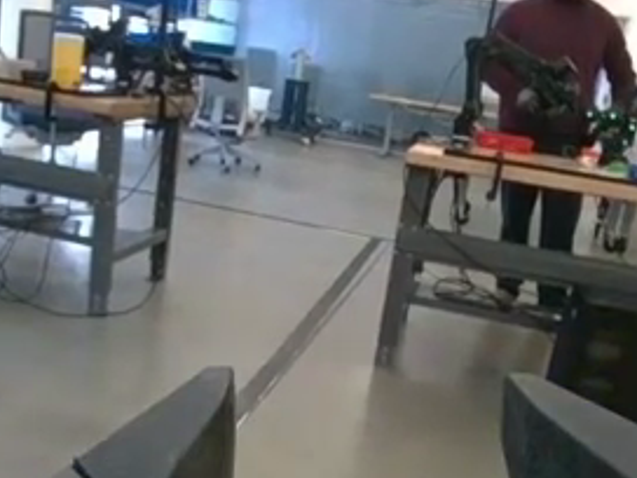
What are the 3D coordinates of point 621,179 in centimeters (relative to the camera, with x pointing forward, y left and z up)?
(235.2, -92.9, 18.2)

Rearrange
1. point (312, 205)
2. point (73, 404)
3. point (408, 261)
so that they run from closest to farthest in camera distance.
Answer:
point (73, 404)
point (408, 261)
point (312, 205)

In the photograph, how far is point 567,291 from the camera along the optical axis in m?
2.647

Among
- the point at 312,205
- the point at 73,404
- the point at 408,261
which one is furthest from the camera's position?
the point at 312,205

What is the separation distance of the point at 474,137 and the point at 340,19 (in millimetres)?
2340

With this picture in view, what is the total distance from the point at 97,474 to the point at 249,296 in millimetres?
3187

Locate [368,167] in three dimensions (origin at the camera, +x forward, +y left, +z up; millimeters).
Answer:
(5061, -327, 469)

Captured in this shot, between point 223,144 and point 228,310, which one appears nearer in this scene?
point 228,310

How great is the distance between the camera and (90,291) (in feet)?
9.518

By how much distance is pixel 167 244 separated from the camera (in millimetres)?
3431

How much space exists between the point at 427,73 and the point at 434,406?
115.07 inches

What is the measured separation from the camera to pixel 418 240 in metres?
2.709

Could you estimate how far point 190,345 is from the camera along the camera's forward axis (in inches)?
105.41

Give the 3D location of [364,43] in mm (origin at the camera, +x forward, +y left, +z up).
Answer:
(4929, -288, 1252)

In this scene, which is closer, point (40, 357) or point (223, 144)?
point (40, 357)

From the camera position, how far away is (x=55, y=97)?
2824mm

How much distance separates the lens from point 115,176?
287.3cm

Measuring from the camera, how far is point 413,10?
4.818 m

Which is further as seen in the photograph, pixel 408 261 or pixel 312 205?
pixel 312 205

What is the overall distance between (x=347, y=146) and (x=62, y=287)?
2.477 meters

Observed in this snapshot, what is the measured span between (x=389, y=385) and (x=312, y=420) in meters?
0.400

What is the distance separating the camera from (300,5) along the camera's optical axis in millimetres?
4982

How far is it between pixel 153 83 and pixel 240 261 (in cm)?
92.7
